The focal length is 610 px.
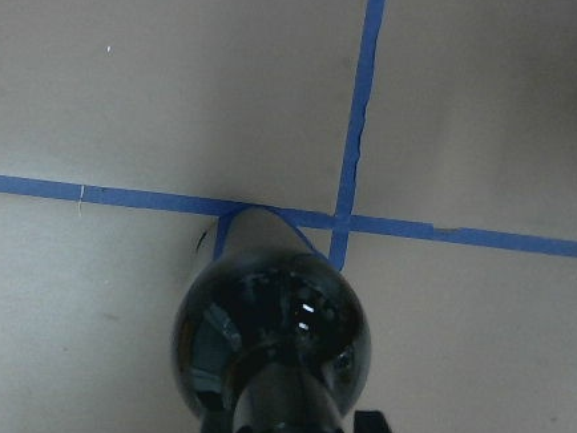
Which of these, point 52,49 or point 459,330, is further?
point 459,330

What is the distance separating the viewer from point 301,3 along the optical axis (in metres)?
0.35

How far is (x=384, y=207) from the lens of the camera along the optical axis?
0.37 meters

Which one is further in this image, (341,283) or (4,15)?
(4,15)

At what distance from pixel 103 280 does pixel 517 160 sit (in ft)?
0.84

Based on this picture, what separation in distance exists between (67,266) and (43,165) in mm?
61

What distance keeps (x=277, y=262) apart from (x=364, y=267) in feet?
0.57

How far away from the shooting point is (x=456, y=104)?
36.3cm

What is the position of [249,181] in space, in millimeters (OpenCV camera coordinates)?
(-23, -21, 359)

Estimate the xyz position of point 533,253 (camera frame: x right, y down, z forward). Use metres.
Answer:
(0.147, 0.022, 0.380)

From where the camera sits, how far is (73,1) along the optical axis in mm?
337

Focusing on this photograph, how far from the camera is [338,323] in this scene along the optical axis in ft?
0.65

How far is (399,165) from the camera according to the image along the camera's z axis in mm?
365

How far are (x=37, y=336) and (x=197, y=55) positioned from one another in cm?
19.2

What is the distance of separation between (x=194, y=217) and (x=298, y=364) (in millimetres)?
199

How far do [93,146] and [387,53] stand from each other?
0.18m

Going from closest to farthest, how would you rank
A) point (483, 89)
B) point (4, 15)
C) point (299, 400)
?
point (299, 400) < point (4, 15) < point (483, 89)

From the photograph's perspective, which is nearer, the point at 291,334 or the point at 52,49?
the point at 291,334

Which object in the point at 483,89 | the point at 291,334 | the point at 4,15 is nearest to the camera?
the point at 291,334

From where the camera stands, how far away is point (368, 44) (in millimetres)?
354

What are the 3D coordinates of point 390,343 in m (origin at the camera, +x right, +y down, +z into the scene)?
(0.062, 0.078, 0.380)

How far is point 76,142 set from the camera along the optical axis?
1.140 feet

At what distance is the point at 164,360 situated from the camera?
0.37 m
